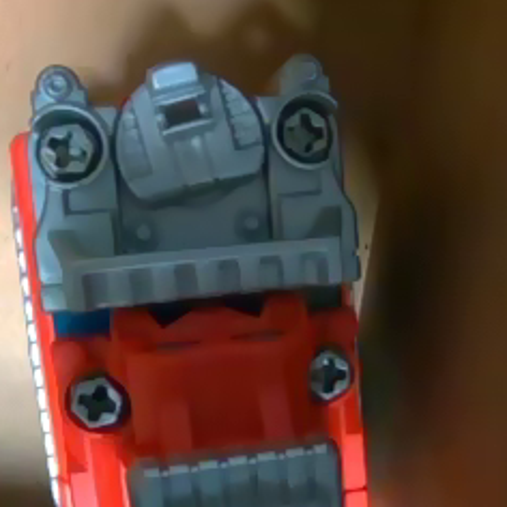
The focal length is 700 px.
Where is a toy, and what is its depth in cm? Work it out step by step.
Pixel: (185, 213)
Edges: (31, 348), (355, 334)
Size in the image = sqrt((355 - 31)^2 + (348 - 334)^2) = 324 px
Actual size ≈ 5.8 cm
Depth = focal length * actual size / size in the image = 700 * 5.8 / 324 = 12.5 cm
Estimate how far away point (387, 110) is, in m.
0.178
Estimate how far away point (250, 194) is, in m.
0.121
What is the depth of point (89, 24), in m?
0.166
